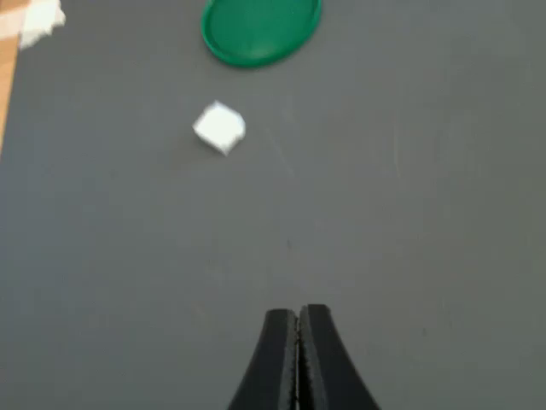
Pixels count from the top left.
Of the two, the surface at <35, 49> and the green lid at <260, 30>, the farther is the surface at <35, 49>.
Between the surface at <266, 70> and the surface at <167, 360>, the lens is nearest to the surface at <167, 360>.
Between the green lid at <260, 30> and the surface at <67, 20>, the distance is 7.1 inches.
Measured from the camera, the surface at <67, 20> is 17.2 inches away.
The z-distance from the camera to the surface at <528, 195> is 10.7 inches.
Measured from the camera, the surface at <43, 224> is 13.8 inches away.
The picture puts the surface at <279, 106> at a depth of 13.3 inches.
A straight line from the surface at <43, 224> to the surface at <528, 195> would be 11.7 inches long.
